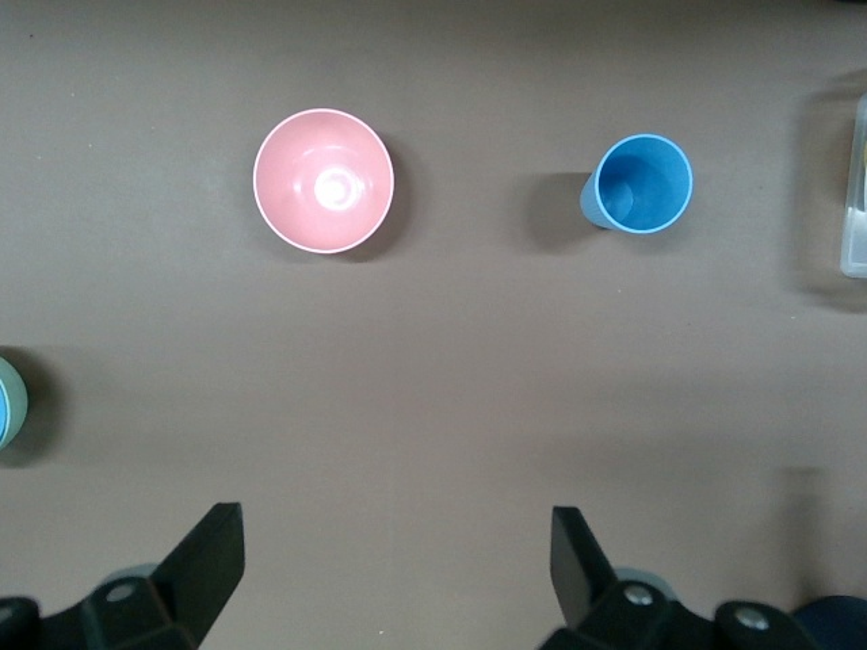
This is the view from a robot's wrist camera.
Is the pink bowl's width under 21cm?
yes
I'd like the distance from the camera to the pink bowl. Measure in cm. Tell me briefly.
Looks like 54.3cm.
